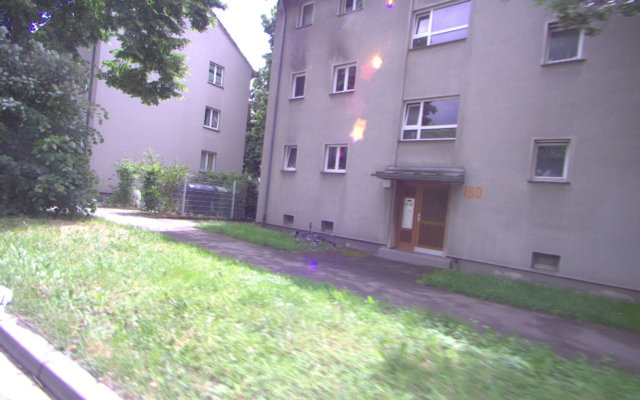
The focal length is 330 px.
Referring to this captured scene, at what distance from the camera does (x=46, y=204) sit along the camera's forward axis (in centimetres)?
865

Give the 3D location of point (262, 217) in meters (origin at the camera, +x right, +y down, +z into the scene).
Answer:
(-2.48, 0.36, 13.76)

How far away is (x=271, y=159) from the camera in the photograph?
13.5m

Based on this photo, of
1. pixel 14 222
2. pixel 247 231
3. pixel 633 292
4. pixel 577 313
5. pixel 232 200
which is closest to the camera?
pixel 577 313

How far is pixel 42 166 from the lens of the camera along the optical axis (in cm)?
794

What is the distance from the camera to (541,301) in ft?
19.7

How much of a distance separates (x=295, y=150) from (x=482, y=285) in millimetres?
8947

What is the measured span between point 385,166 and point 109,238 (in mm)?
7644

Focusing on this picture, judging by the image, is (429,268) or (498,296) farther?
(429,268)

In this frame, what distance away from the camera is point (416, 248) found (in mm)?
10319

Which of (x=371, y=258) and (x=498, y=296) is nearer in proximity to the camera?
(x=498, y=296)

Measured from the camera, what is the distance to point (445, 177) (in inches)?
340

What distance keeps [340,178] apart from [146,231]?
619cm

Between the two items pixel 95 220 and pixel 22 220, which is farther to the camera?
pixel 95 220

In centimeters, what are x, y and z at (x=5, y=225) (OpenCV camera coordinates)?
(-664, 33, 690)

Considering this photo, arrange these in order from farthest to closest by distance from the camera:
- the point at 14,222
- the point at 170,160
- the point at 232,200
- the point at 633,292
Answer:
the point at 170,160 → the point at 232,200 → the point at 14,222 → the point at 633,292

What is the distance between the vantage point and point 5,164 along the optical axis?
7351mm

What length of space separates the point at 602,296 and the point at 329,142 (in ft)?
27.8

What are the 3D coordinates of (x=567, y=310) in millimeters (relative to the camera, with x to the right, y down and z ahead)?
(4116, 1639, 5494)

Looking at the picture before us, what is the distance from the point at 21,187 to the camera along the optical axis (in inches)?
308

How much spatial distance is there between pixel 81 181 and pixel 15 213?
5.01 feet

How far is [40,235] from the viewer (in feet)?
20.7

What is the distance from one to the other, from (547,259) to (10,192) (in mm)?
13304
